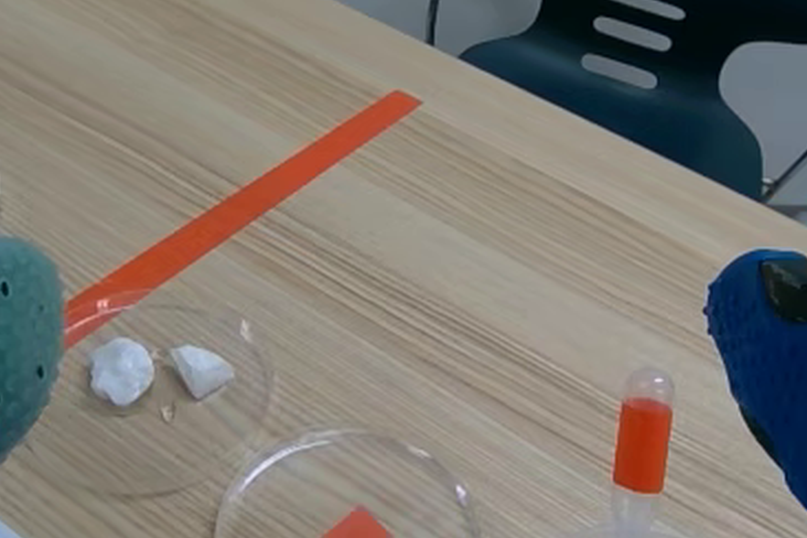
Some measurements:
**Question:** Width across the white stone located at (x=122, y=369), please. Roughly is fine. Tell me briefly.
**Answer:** 2 centimetres, roughly.

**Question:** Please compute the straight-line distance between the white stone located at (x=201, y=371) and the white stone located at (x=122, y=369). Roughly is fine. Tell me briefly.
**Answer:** 3 centimetres

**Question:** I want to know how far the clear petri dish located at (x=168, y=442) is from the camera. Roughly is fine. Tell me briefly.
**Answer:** Roughly 32 centimetres.

